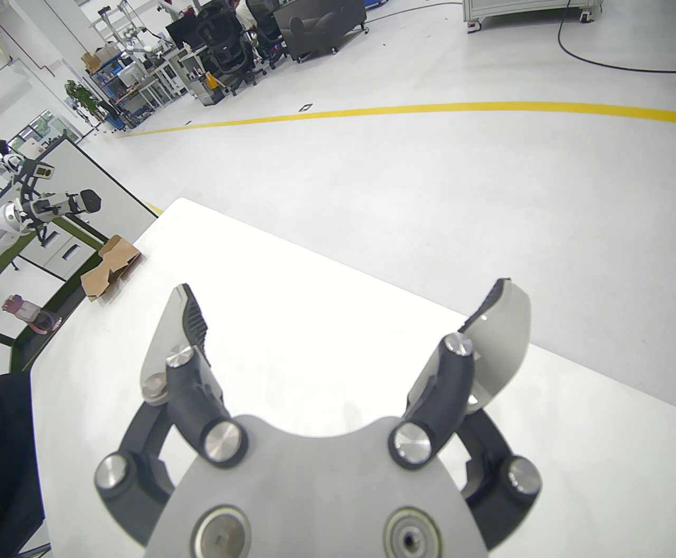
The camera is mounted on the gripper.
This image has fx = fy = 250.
<question>Which is further off, the point at [457, 266] or the point at [269, 248]?</question>
<answer>The point at [457, 266].</answer>
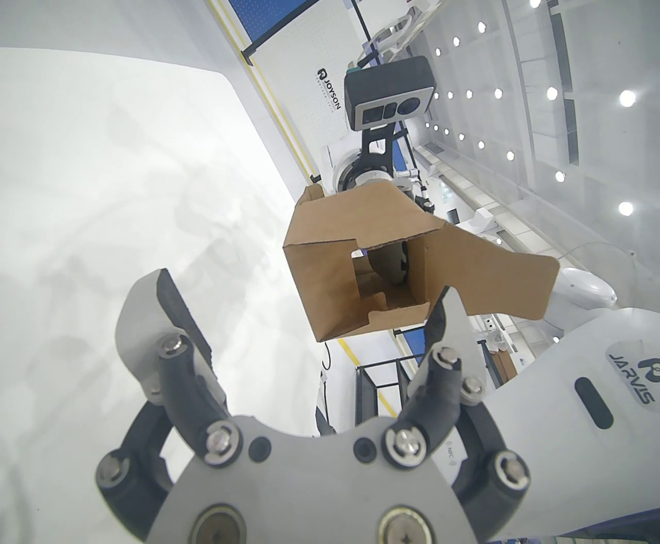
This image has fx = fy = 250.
<question>Which is further off, the point at [483, 185] or the point at [225, 141]?</question>
<answer>The point at [483, 185].</answer>
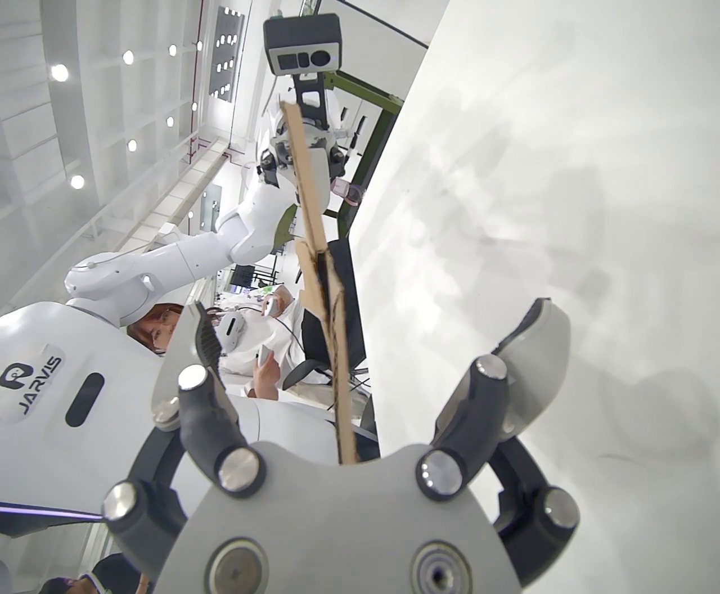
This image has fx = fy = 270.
<question>Which is further off, the point at [374, 66] or the point at [223, 427]?</question>
<answer>The point at [374, 66].</answer>
